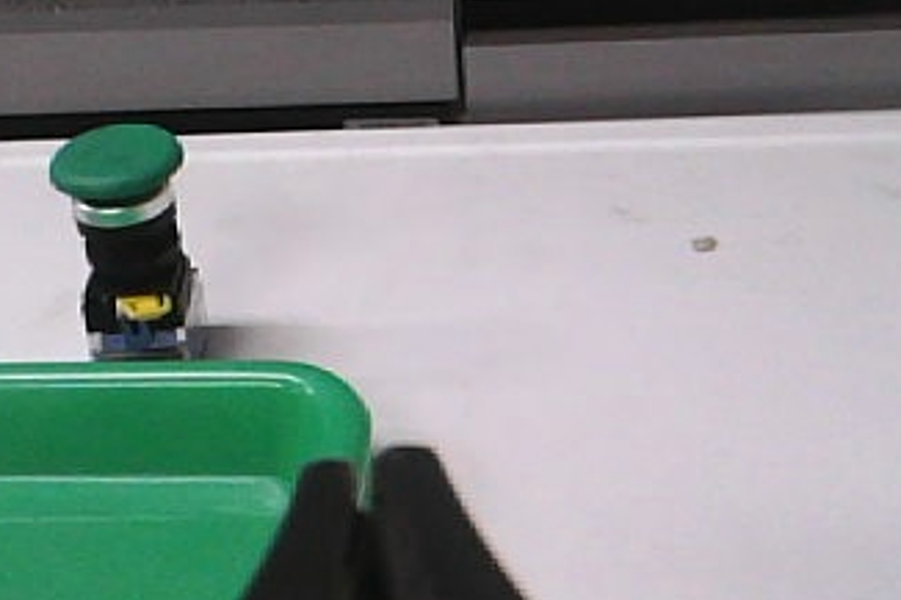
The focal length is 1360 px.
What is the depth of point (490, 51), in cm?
54.8
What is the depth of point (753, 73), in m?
0.540
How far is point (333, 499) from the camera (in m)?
0.103
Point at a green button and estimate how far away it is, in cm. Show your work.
Position in the image: (117, 164)
Edges: (51, 165), (181, 165)
Size in pixels = 181 - 51 = 130 px
Actual size: about 3.7 cm
Distance = focal length * actual size / size in pixels = 1360 * 3.7 / 130 = 38.7 cm
